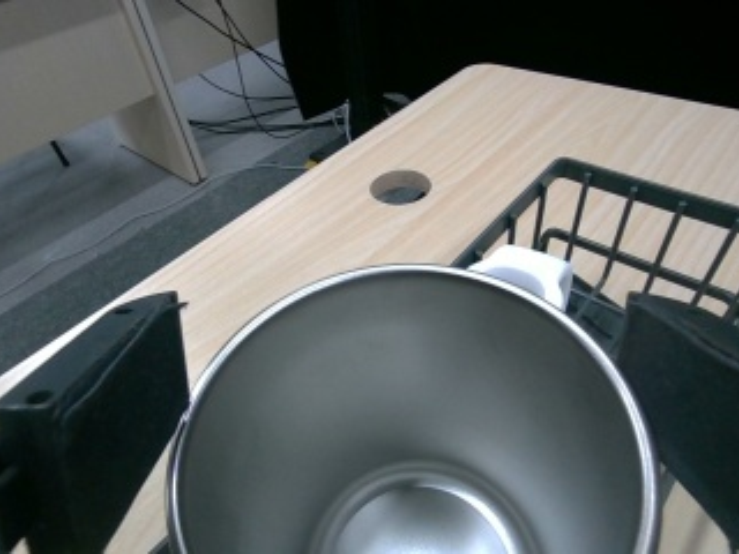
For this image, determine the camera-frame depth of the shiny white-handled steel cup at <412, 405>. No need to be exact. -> About 5 inches.
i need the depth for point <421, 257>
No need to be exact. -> About 14 inches.
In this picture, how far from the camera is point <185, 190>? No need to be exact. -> About 66 inches.
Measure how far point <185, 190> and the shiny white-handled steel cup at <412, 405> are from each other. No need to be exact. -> About 68 inches.
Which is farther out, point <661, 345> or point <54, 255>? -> Point <54, 255>.
